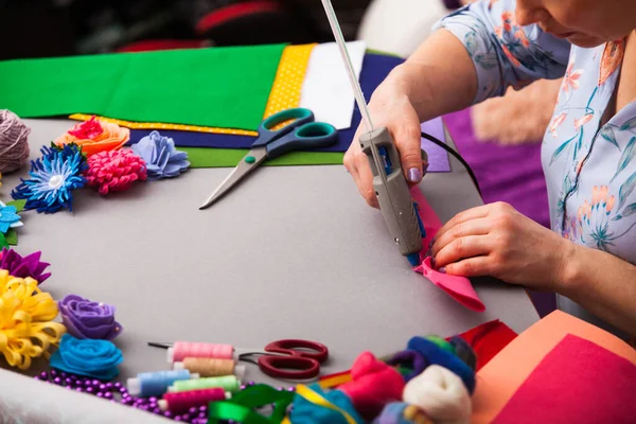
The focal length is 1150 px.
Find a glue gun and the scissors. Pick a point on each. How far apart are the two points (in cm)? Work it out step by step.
Glue gun: at (393, 193), depth ≈ 112.4 cm
Scissors: at (282, 358), depth ≈ 101.6 cm
Offset across the image ≈ 18.2 cm
Depth offset = 112.4 − 101.6 = 10.8 cm
Distance = √(offset across the image² + depth offset²) = √(18.2² + 10.8²) = 21.2 cm
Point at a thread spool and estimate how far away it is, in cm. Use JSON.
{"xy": [191, 400], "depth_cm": 96.7}
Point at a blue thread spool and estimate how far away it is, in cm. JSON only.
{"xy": [156, 382], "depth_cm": 98.6}
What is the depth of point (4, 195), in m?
1.246
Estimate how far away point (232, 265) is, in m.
1.139
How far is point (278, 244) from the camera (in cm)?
117.1
